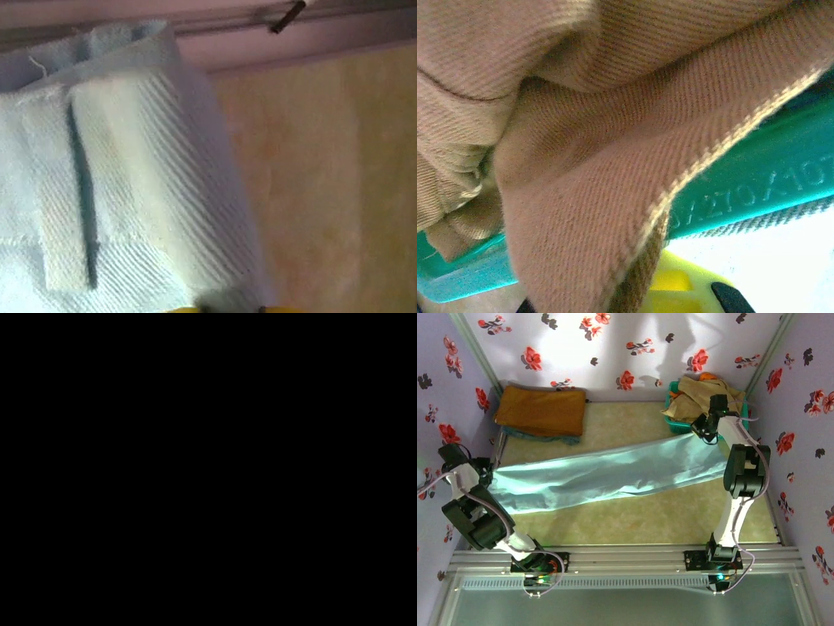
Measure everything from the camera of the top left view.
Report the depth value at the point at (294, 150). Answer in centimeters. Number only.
22

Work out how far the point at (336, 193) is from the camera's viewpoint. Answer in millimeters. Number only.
247

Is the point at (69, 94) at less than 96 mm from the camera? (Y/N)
N

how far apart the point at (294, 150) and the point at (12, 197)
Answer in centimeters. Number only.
13

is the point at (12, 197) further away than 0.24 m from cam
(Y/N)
N

